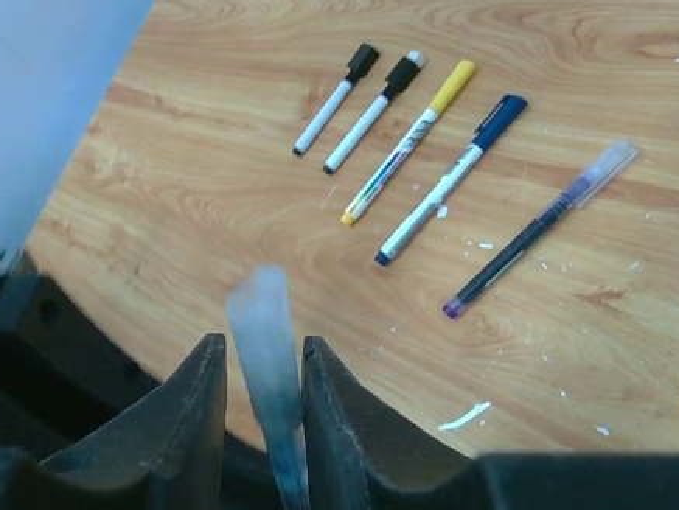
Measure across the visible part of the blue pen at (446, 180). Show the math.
Real size ≈ 13.9 cm
Opposite edges: (377, 262), (518, 97)
Size in pixels = sqrt((518 - 377)^2 + (262 - 97)^2) = 217 px
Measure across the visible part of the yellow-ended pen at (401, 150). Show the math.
Real size ≈ 14.0 cm
Opposite edges: (346, 222), (470, 63)
Size in pixels = sqrt((470 - 346)^2 + (222 - 63)^2) = 202 px
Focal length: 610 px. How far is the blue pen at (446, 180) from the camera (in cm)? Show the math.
Depth = focal length * real size / size in pixels = 610 * 13.9 / 217 = 39.1 cm
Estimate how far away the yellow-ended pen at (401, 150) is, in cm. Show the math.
Depth = focal length * real size / size in pixels = 610 * 14.0 / 202 = 42.3 cm
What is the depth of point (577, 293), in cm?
33.6
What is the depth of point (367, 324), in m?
0.41
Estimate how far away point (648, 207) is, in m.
0.33
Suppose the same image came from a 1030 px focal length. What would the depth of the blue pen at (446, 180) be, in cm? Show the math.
Depth = focal length * real size / size in pixels = 1030 * 13.9 / 217 = 66.0 cm
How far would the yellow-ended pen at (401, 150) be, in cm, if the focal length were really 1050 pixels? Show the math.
Depth = focal length * real size / size in pixels = 1050 * 14.0 / 202 = 72.8 cm
